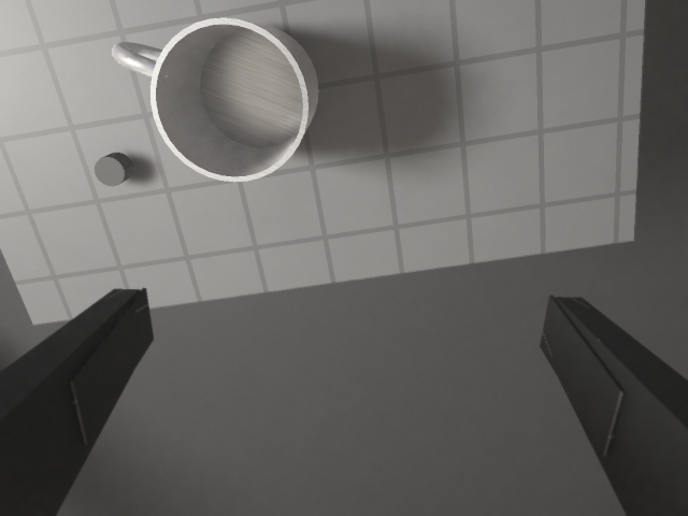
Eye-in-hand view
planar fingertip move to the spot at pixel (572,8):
right 0.149m / up 0.078m
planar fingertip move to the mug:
left 0.087m / up 0.021m
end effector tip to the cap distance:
0.314m
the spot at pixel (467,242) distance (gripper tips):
0.306m
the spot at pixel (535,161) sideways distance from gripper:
right 0.139m
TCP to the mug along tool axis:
0.276m
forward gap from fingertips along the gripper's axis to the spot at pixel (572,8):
0.281m
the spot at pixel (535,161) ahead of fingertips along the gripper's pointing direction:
0.279m
